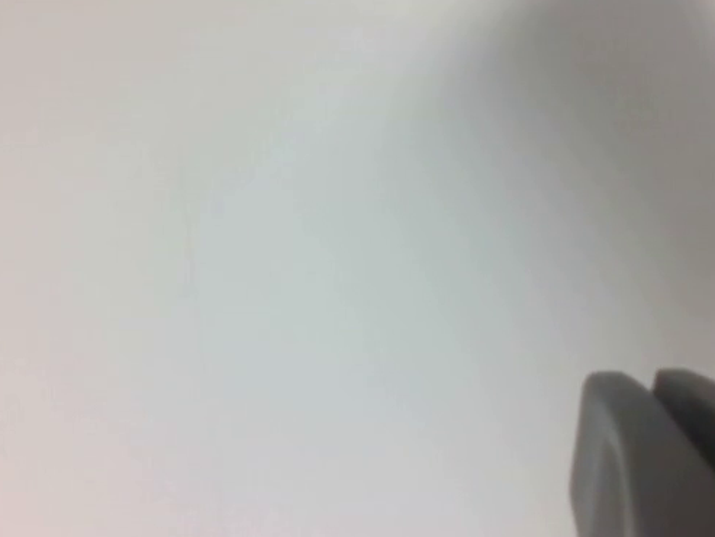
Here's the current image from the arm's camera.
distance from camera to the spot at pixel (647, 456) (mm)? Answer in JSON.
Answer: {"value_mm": 88}
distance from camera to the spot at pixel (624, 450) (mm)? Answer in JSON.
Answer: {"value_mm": 94}
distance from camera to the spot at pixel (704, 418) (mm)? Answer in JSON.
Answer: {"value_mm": 100}
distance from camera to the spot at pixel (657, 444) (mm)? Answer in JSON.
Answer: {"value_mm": 91}
